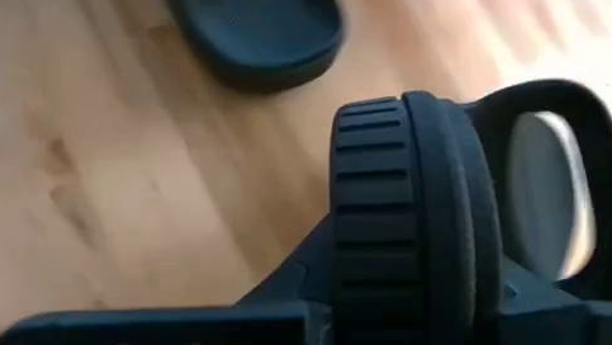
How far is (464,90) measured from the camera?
251mm

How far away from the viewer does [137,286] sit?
0.608 feet

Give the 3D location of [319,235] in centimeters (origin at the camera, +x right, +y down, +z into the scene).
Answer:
(0.3, 1.3, 8.5)

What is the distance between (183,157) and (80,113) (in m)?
0.05

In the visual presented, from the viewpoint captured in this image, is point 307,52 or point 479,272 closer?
point 479,272

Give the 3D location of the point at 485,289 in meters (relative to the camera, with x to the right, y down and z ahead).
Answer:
(0.027, 0.017, 0.059)

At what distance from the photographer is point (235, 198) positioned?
0.20 m

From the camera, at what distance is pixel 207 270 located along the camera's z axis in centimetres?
19.3

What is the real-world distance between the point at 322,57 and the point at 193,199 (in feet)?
0.30

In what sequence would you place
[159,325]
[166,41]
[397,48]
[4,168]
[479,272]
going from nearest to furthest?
[159,325], [479,272], [4,168], [166,41], [397,48]

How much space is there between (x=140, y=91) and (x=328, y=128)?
0.10 m

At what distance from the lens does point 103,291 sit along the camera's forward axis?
0.597ft

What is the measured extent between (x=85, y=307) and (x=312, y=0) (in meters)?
0.17

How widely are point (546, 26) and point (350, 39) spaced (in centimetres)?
16.3

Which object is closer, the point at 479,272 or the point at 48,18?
the point at 479,272

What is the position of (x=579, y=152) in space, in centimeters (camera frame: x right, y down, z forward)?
(12.2, -0.8, 17.0)

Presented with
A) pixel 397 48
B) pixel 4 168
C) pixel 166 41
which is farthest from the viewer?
pixel 397 48

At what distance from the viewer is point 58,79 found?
0.641 ft

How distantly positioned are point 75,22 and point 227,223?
0.12 meters

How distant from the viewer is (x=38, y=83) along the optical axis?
0.19m

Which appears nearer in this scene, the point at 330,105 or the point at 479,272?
the point at 479,272

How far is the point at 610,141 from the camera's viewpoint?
0.17 m

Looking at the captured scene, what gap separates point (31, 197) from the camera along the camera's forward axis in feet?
0.60
